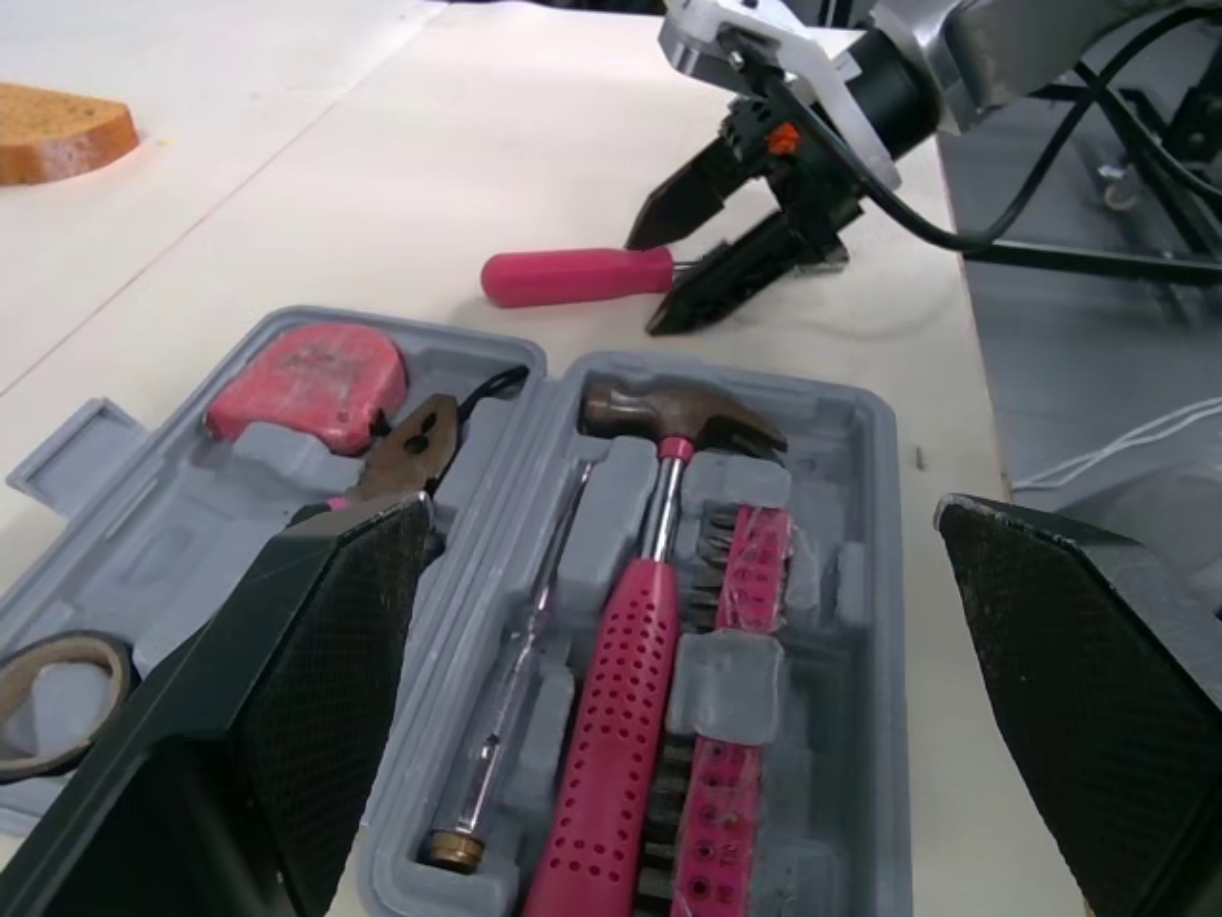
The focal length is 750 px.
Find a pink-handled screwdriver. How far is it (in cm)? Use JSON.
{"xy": [583, 276], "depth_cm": 34.0}
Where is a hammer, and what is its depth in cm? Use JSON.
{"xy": [587, 868], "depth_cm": 16.4}
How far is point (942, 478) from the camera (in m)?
0.275
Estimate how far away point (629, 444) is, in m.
0.259
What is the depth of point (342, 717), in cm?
7.2
